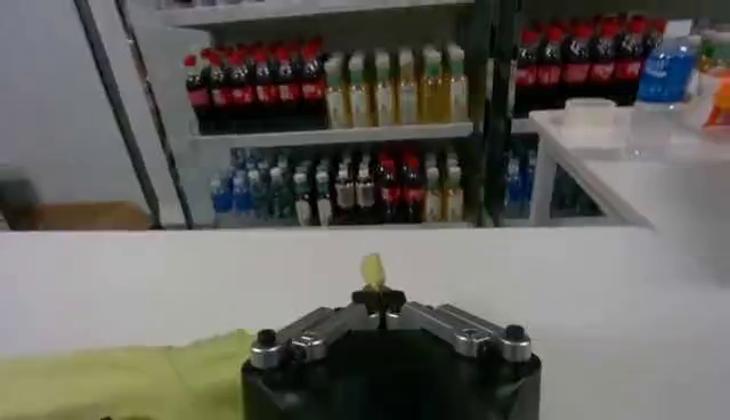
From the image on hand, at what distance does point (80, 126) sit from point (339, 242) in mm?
2021

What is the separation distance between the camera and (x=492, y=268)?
39.4cm

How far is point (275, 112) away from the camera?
3.875 ft

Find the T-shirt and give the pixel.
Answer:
(127, 377)

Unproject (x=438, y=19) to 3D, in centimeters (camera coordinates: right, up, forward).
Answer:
(23.9, 68.2, 130.1)

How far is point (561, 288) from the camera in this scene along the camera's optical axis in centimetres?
36.0

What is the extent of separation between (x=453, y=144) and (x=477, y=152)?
23.7 centimetres

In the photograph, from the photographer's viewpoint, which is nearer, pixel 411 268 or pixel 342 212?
pixel 411 268

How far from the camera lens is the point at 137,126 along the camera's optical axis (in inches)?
71.59

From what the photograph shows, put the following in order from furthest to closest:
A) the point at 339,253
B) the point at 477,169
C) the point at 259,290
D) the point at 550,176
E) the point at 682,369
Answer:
the point at 477,169, the point at 550,176, the point at 339,253, the point at 259,290, the point at 682,369

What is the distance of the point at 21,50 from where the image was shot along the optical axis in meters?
1.709

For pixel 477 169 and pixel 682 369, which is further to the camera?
pixel 477 169

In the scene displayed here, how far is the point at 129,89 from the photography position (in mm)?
1739

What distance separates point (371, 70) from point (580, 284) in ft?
3.039

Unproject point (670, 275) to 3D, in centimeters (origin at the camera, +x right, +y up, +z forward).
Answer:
(29.3, -5.7, 36.4)

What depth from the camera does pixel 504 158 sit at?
3.466 feet

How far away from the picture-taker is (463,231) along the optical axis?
0.463 m

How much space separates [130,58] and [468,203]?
1.600m
